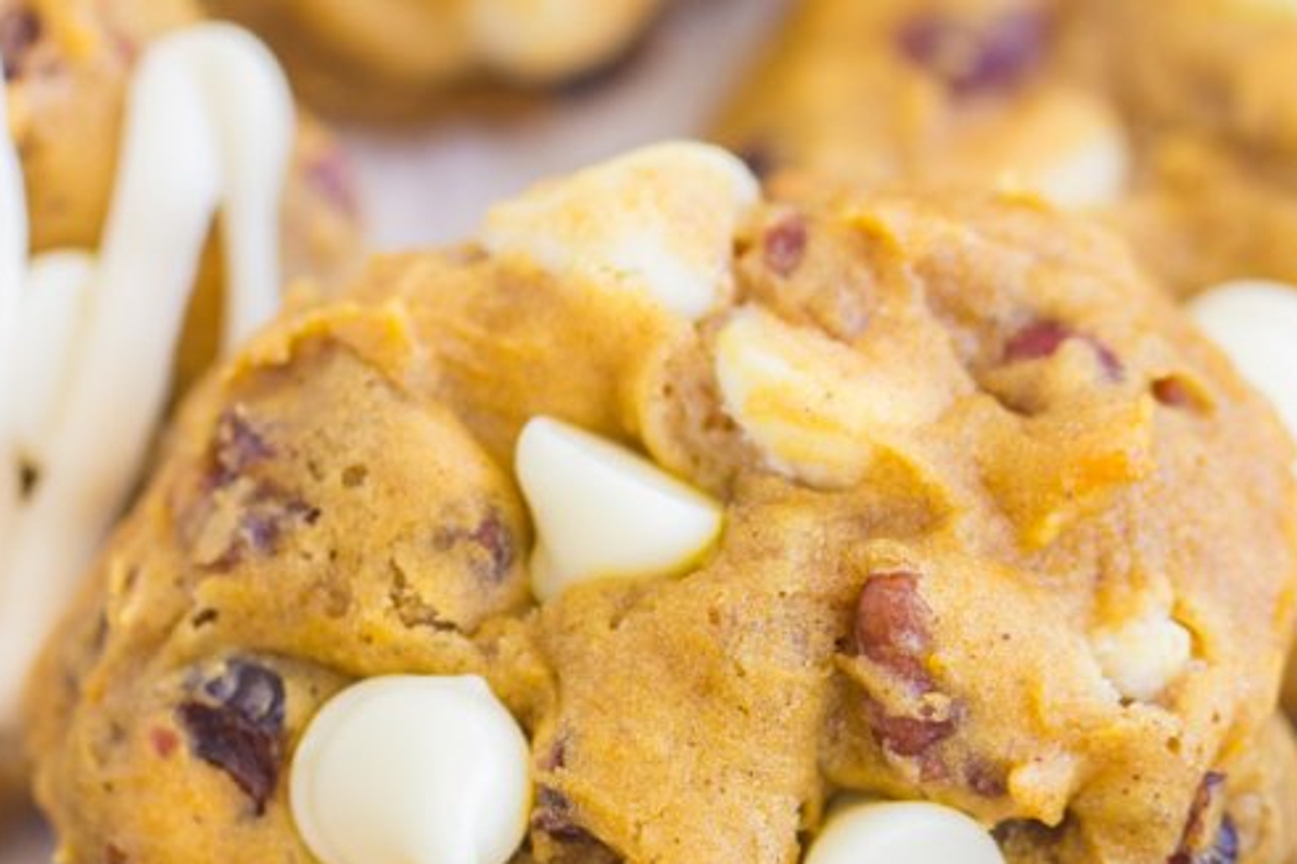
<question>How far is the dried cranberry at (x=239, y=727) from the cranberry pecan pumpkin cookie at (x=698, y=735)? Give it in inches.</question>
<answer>0.9</answer>
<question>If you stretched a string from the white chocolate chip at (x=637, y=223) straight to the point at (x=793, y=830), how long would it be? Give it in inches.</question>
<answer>1.2</answer>
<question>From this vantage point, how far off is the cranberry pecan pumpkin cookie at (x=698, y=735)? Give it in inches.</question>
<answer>6.2</answer>
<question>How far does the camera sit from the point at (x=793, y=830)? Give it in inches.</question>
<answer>6.3</answer>
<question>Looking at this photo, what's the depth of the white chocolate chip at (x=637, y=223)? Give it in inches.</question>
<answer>6.6</answer>
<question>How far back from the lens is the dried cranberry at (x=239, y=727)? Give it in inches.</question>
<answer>6.4</answer>
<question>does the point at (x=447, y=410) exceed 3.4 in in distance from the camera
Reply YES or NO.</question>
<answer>YES</answer>
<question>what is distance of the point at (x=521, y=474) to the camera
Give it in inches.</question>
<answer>6.4</answer>
